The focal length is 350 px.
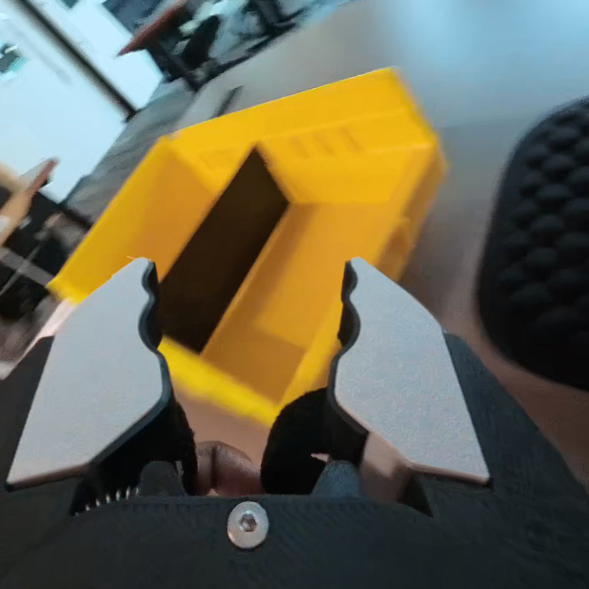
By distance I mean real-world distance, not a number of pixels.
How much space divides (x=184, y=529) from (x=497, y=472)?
0.171ft

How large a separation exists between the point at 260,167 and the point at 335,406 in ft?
0.922

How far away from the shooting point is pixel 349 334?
0.326ft

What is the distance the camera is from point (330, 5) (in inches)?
100.61

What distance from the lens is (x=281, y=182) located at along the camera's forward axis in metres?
0.336

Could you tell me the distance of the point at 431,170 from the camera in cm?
23.1

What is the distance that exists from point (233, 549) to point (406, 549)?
0.92 inches

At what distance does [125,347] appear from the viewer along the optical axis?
0.081m

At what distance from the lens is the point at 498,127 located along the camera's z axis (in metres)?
0.278

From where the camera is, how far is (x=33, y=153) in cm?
368.7

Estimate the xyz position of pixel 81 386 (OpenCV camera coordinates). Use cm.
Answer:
(-4.6, 2.0, 7.0)

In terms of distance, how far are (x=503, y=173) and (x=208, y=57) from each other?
294.2cm

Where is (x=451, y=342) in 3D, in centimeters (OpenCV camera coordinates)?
(3.8, 1.2, 9.2)

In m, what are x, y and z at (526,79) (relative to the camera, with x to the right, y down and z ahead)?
(0.175, -0.166, 0.289)

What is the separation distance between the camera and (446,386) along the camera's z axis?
8.0 cm

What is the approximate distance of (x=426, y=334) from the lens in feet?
0.307
